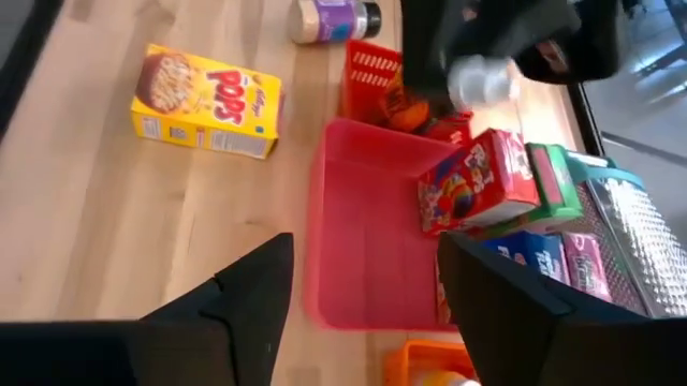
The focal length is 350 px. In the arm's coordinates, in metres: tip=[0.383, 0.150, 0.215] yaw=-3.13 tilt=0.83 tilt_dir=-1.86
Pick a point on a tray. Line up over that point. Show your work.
Tray: at (370, 246)
Spot straight below the gripper: (276, 311)
Error right in the image ~ 0.094 m
Error up in the image ~ 0.068 m
Image right, in the arm's axes = (cos(yaw), sin(yaw)) = (cos(-3.13), sin(-3.13)) = (-1.000, -0.012)
Image up, in the arm's axes = (-sin(yaw), cos(yaw)) = (0.012, -1.000)
Move = error right * image right + error up * image up = 0.094 * (-1.000, -0.012) + 0.068 * (0.012, -1.000) = (-0.093, -0.069) m
Goal = tip + move = (0.383, 0.150) + (-0.093, -0.069) = (0.290, 0.081) m
Distance to move = sqrt((-0.093)**2 + (-0.069)**2) = 0.116 m
Already lined up (within 0.02 m)? 0.116 >= 0.02, so no
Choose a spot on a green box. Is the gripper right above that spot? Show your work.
Green box: at (554, 172)
Spot straight below the gripper: (276, 311)
Error right in the image ~ 0.228 m
Error up in the image ~ 0.117 m
Image right, in the arm's axes = (cos(yaw), sin(yaw)) = (cos(-3.13), sin(-3.13)) = (-1.000, -0.012)
Image up, in the arm's axes = (-sin(yaw), cos(yaw)) = (0.012, -1.000)
Move = error right * image right + error up * image up = 0.228 * (-1.000, -0.012) + 0.117 * (0.012, -1.000) = (-0.227, -0.120) m
Goal = tip + move = (0.383, 0.150) + (-0.227, -0.120) = (0.156, 0.030) m
Distance to move = sqrt((-0.227)**2 + (-0.120)**2) = 0.257 m
Lined up (within 0.02 m)? 0.257 >= 0.02, so no
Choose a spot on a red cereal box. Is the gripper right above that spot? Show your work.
Red cereal box: at (479, 182)
Spot straight below the gripper: (276, 311)
Error right in the image ~ 0.164 m
Error up in the image ~ 0.109 m
Image right, in the arm's axes = (cos(yaw), sin(yaw)) = (cos(-3.13), sin(-3.13)) = (-1.000, -0.012)
Image up, in the arm's axes = (-sin(yaw), cos(yaw)) = (0.012, -1.000)
Move = error right * image right + error up * image up = 0.164 * (-1.000, -0.012) + 0.109 * (0.012, -1.000) = (-0.163, -0.111) m
Goal = tip + move = (0.383, 0.150) + (-0.163, -0.111) = (0.220, 0.039) m
Distance to move = sqrt((-0.163)**2 + (-0.111)**2) = 0.197 m
Lined up (within 0.02 m)? 0.197 >= 0.02, so no
